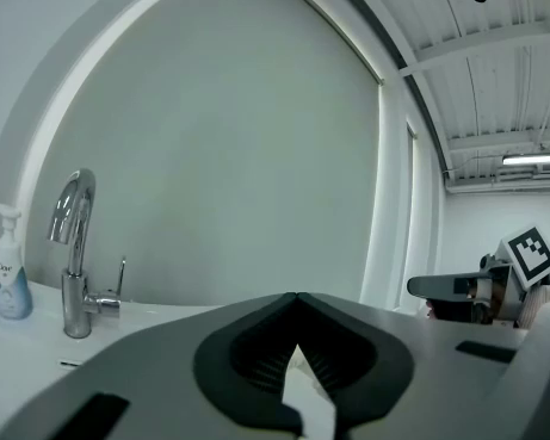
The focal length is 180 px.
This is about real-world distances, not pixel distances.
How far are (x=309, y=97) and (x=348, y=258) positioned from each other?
881mm

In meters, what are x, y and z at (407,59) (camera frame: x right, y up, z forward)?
(1.100, 1.376, 0.949)

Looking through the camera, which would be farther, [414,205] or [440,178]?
[440,178]

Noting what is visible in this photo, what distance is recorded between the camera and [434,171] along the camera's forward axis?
1898 mm

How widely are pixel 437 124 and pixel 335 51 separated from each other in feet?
5.431

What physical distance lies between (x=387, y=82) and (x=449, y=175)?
250.5 cm

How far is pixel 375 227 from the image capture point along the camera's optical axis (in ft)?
3.630

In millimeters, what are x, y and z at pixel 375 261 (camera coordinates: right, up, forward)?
(648, -283, 1061)

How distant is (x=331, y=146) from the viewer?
83.8 cm

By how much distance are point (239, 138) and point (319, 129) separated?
43.0cm

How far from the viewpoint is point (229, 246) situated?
1.855 feet

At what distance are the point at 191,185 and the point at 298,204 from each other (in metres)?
0.413

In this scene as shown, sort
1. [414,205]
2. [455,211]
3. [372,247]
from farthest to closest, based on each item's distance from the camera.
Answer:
[455,211] > [414,205] > [372,247]

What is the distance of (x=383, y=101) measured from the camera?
1.178 metres

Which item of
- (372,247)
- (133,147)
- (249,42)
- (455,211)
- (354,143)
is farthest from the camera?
(455,211)

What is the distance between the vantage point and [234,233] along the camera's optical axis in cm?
57.5

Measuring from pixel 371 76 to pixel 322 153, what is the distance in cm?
113.3

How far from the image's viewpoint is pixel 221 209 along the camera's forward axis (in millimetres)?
546

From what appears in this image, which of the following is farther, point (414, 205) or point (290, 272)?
point (414, 205)

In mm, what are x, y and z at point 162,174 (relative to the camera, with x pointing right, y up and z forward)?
(-305, 118, 444)

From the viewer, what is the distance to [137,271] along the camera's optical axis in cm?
41.3

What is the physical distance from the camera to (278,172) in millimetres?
664

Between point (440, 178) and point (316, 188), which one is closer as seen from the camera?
point (316, 188)
